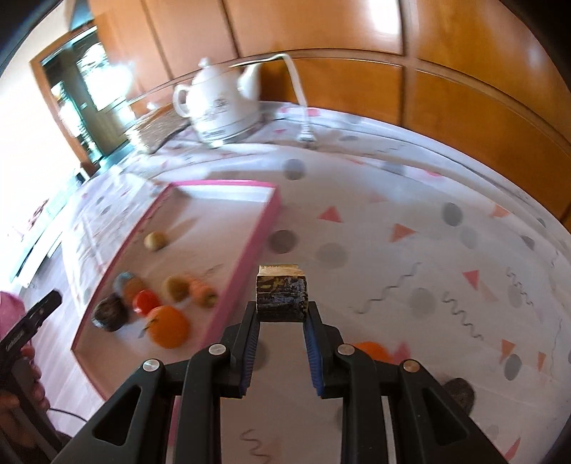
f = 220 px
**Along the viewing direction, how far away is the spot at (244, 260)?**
198 mm

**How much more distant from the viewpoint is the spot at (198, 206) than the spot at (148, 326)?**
134 mm

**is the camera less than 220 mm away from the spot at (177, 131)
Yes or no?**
no

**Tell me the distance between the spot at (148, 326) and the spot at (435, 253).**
296 mm

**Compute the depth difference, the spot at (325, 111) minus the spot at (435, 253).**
160 mm

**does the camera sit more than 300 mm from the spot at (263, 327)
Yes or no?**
no

